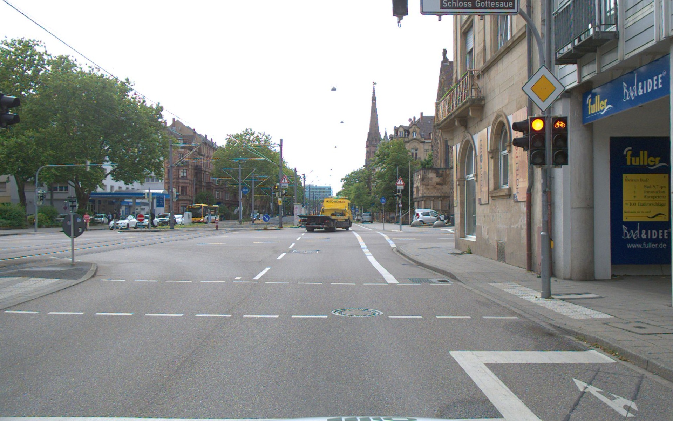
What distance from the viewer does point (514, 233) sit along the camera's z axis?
15.0 meters

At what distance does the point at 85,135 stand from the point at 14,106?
63.5 metres

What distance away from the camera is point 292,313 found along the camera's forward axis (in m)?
8.32

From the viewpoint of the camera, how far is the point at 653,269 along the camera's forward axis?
12.7 metres

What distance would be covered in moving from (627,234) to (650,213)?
0.65 meters

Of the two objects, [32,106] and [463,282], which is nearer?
[463,282]

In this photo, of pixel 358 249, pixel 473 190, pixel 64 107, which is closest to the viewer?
pixel 473 190

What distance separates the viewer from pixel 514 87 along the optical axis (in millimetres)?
14843

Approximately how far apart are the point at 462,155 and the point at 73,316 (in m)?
15.8

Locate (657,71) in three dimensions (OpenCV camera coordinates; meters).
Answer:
(5.24, -2.15, 9.42)

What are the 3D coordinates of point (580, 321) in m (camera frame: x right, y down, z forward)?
(3.25, 1.48, 7.69)

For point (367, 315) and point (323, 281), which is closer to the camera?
point (367, 315)

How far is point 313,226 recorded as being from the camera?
41361mm

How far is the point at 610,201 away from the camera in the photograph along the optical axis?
12.3 metres

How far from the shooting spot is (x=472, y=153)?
67.7 ft

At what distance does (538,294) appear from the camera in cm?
1046

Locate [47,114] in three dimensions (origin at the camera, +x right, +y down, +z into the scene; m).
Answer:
(-36.58, -10.97, 70.28)

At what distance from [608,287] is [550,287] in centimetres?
105

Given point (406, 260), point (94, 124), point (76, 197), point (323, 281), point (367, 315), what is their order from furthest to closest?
point (76, 197)
point (94, 124)
point (406, 260)
point (323, 281)
point (367, 315)

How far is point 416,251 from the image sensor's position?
2179 cm

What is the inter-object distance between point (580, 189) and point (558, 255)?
4.94 ft

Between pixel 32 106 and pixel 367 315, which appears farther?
pixel 32 106

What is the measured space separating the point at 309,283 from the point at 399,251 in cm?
1173
